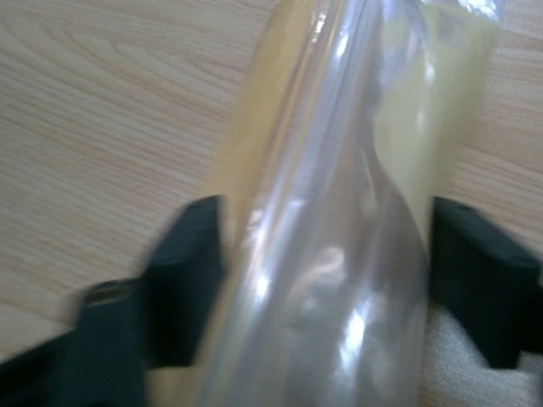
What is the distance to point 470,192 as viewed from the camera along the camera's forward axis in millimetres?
112

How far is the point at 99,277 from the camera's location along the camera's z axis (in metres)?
0.11

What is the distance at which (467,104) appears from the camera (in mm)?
124

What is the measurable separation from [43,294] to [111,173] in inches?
1.62

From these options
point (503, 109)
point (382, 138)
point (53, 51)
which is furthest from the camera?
point (53, 51)

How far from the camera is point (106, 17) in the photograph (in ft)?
0.52

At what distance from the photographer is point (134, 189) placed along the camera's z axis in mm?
121

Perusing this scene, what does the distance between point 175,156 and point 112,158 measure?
21mm

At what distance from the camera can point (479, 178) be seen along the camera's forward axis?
0.12 meters

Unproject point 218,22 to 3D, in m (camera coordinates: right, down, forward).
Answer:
(-0.022, -0.075, 0.154)

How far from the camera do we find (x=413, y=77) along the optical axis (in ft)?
0.37

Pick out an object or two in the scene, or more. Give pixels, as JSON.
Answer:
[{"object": "packet", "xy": [341, 255]}]

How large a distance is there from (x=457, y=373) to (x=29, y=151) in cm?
14.9

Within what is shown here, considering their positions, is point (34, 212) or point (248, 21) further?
point (248, 21)

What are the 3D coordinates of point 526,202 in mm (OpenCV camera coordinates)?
(80, 0, 111)

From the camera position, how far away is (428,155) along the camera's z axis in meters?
0.10

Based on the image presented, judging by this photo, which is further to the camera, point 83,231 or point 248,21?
point 248,21
